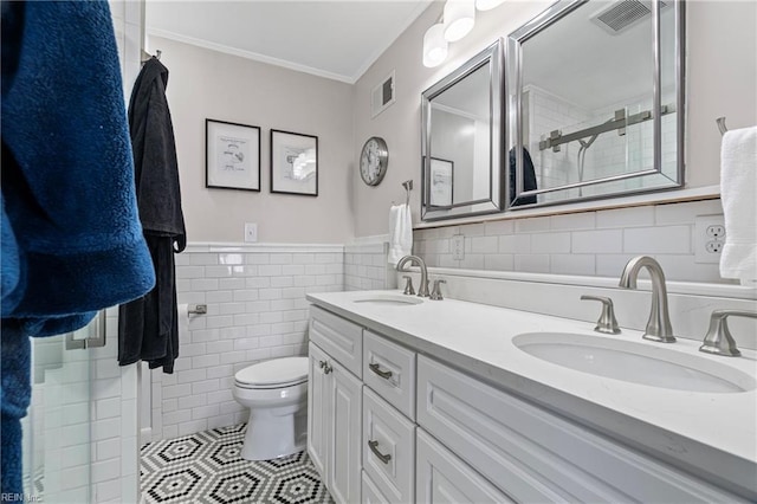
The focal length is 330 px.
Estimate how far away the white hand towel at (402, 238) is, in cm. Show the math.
Edge pixels: (397, 205), (395, 265)
Physical size ≈ 32.5 cm
Size in pixels = √((397 - 395)² + (265 - 205)²) = 60 px
Depth = focal length · physical size / size in pixels = 330 · 32.5 / 60 = 178.8 cm
